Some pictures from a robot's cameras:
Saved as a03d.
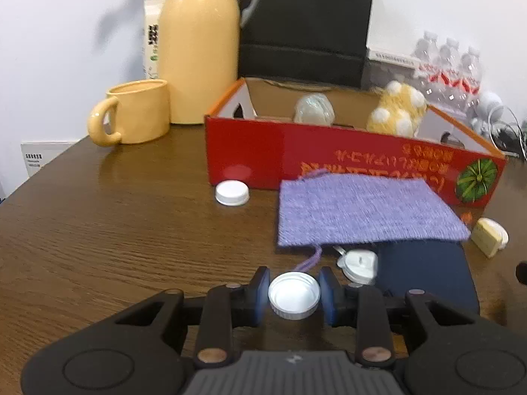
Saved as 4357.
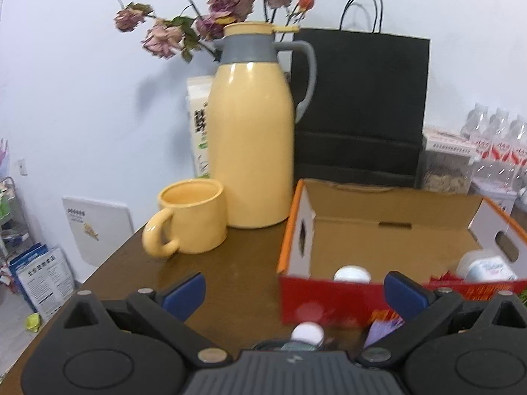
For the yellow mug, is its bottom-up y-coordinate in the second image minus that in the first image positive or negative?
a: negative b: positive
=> a
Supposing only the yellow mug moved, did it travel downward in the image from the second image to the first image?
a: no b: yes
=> a
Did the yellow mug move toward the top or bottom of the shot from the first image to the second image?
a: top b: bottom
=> b
